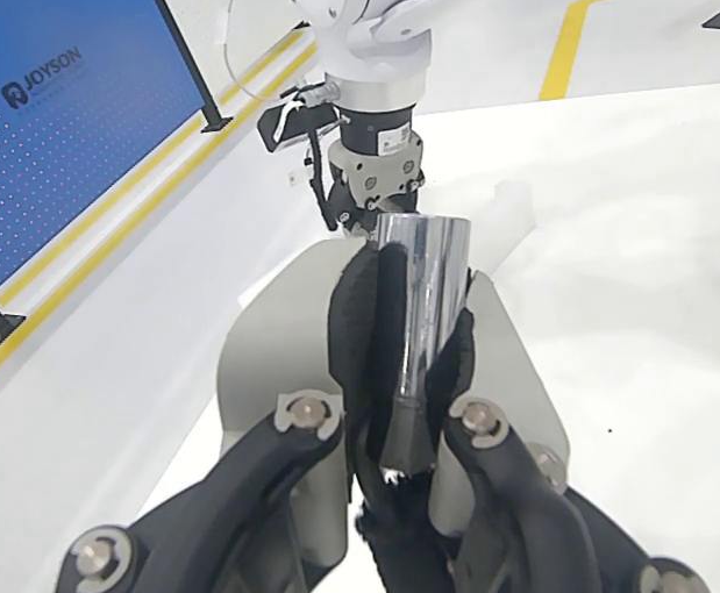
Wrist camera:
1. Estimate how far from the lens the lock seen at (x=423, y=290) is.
10.9 cm
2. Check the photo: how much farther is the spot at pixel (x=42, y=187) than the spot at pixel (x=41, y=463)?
72.7 cm
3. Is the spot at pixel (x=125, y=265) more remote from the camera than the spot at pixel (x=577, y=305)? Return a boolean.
true
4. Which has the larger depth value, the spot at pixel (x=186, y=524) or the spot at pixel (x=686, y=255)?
the spot at pixel (x=686, y=255)
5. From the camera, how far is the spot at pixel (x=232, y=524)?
7.7 cm
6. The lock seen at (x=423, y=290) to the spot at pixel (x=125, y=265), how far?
215.9 cm
